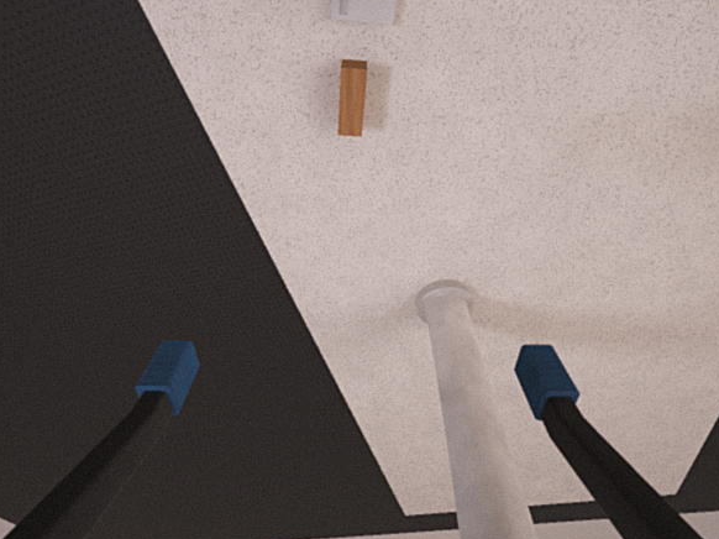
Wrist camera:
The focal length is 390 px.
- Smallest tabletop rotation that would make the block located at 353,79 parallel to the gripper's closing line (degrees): 86 degrees
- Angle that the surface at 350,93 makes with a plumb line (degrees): 90 degrees
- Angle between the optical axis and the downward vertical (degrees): 41 degrees
